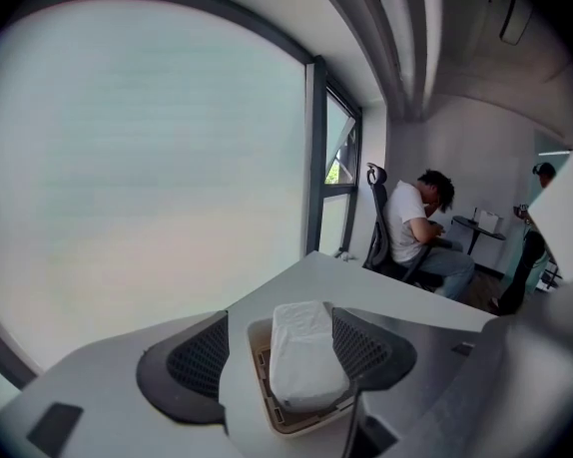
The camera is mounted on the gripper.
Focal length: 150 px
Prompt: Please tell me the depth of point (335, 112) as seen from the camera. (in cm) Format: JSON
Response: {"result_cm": 117.2}

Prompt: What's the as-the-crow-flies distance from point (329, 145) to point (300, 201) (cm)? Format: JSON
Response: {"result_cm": 73.8}

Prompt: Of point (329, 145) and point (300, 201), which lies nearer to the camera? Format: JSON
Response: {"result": "point (300, 201)"}

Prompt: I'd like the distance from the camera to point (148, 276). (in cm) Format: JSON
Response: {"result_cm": 36.3}

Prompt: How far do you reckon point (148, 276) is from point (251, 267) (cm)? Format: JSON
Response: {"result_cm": 45.1}

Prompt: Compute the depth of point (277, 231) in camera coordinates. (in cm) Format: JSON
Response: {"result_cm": 82.4}

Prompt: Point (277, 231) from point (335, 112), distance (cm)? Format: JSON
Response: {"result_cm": 125.6}

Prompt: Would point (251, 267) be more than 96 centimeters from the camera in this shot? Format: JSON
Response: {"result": false}

